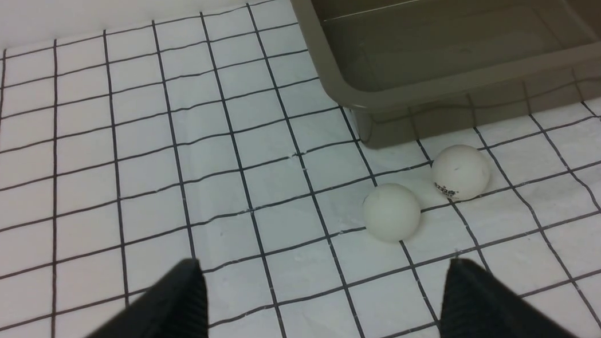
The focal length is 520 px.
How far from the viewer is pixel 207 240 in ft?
1.243

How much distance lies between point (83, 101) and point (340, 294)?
0.967 feet

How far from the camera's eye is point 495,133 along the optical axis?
0.417m

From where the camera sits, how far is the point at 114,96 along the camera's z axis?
474 mm

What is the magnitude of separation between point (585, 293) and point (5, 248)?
1.332 feet

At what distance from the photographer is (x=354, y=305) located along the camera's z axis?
34.1 cm

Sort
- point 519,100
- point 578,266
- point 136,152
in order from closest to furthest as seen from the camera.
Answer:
point 578,266, point 519,100, point 136,152

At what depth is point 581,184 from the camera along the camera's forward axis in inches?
15.10

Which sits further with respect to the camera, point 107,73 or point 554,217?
point 107,73

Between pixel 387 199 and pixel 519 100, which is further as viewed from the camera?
pixel 519 100

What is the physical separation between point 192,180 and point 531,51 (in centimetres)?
32.1

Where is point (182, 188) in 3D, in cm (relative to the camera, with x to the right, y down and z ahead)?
(-9.2, 1.5, 40.8)

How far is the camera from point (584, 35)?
0.476 m

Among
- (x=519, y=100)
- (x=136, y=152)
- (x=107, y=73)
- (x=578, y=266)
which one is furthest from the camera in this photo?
(x=107, y=73)

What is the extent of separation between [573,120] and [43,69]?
0.478 metres

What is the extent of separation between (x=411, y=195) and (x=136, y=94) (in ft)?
0.884

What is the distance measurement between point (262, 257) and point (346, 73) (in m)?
0.191

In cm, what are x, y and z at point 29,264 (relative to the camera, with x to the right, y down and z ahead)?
(-19.4, 6.9, 37.7)

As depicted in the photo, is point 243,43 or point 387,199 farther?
point 243,43

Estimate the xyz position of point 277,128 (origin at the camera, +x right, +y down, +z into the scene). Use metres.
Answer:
(-0.019, -0.034, 0.438)

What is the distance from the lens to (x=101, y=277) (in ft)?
1.206

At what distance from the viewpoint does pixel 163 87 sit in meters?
0.477

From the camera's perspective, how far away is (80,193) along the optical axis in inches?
16.25
